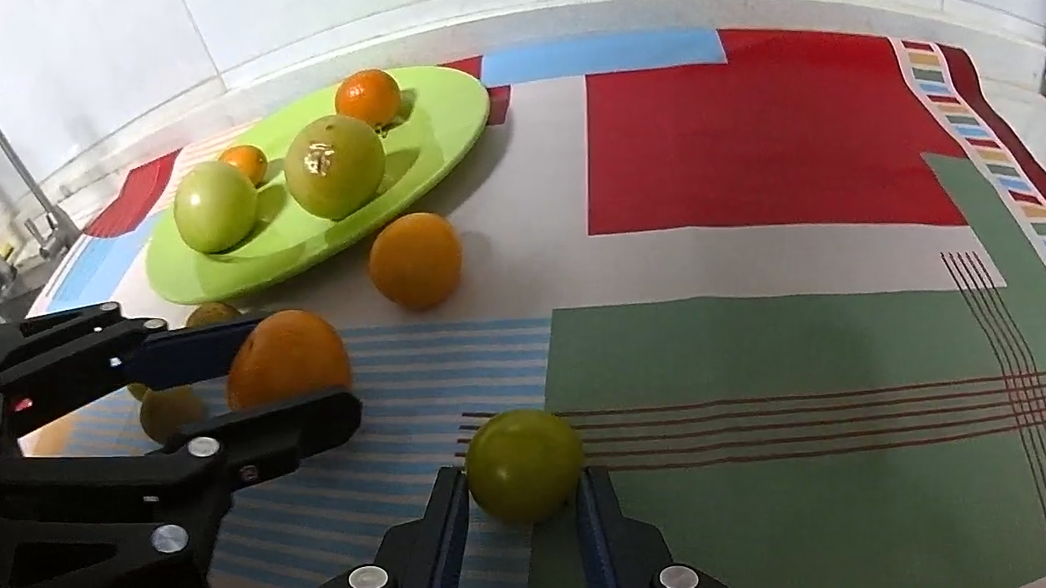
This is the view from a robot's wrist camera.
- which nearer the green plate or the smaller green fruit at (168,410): the smaller green fruit
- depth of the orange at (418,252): 17 centimeters
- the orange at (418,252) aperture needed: 3 centimeters
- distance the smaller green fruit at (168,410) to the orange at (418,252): 12 centimeters
